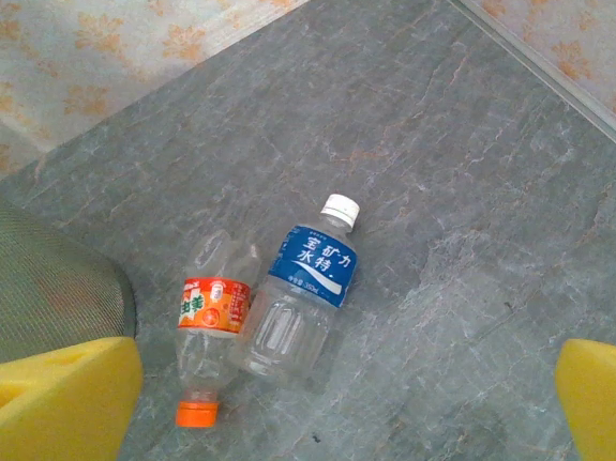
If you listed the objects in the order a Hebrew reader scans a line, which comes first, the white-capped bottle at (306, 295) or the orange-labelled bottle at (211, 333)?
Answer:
the white-capped bottle
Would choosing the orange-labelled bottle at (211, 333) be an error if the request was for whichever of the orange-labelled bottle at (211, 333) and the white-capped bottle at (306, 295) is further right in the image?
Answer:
yes
